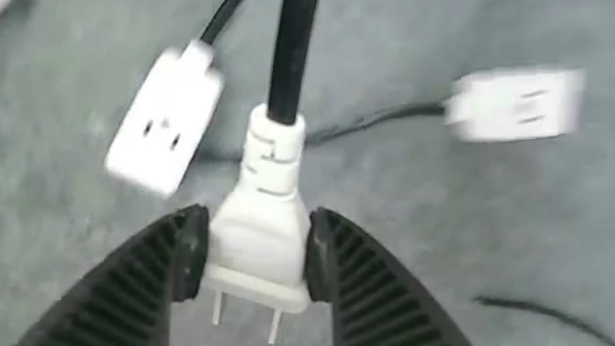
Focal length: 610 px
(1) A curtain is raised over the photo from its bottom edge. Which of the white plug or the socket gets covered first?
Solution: The white plug.
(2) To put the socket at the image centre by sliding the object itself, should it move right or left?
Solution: Right.
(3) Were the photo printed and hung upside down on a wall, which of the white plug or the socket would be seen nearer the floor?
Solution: The socket.
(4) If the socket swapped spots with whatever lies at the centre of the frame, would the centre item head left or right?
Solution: Left.
